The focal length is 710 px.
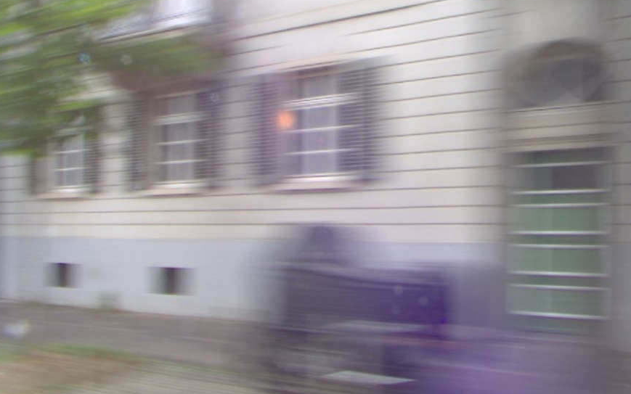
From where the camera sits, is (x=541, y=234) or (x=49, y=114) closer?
(x=49, y=114)

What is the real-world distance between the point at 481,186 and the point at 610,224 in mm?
5092

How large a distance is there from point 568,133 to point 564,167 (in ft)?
1.60

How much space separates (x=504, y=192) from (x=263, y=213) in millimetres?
3875

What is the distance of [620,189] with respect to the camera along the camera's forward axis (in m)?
3.98

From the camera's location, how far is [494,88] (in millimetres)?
9321

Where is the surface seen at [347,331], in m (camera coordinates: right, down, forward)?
(0.23, 0.90, 4.97)

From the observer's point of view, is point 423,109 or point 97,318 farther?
point 97,318

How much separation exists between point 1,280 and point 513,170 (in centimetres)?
1126

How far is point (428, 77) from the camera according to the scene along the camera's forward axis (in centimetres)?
959

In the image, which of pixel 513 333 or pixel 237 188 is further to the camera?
pixel 237 188

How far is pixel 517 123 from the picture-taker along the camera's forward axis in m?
9.32

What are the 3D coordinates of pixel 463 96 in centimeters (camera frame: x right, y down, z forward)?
(196, -127, 929)

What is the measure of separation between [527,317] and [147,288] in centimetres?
674

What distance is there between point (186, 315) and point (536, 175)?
6.23 m

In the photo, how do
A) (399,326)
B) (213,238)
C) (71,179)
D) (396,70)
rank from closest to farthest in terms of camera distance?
(399,326)
(396,70)
(213,238)
(71,179)

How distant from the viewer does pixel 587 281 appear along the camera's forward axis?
4.07 meters

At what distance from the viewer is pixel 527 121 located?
9227mm

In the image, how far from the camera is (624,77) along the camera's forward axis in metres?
4.01

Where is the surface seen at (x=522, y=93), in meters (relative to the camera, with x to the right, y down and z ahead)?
(2.82, -1.35, 9.50)

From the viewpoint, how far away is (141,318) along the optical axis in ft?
39.4

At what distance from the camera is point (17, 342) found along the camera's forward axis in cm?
884

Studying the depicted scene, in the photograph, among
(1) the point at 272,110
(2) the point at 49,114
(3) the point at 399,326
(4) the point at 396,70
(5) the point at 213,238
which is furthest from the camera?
(5) the point at 213,238
